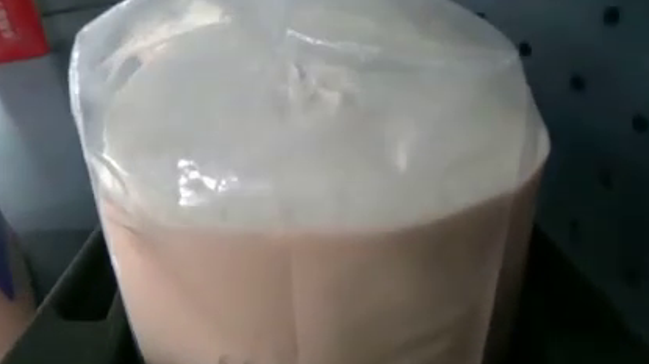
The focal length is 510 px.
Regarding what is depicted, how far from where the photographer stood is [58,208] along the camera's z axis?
0.37 meters

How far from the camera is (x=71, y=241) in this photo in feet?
1.15

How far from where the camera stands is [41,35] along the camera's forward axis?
1.627 ft

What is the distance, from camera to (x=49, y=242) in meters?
0.35

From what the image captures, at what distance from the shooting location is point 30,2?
1.526ft

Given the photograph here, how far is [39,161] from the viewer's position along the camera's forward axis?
40.9 cm

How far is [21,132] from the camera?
0.44m

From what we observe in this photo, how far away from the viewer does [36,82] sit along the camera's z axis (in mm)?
493
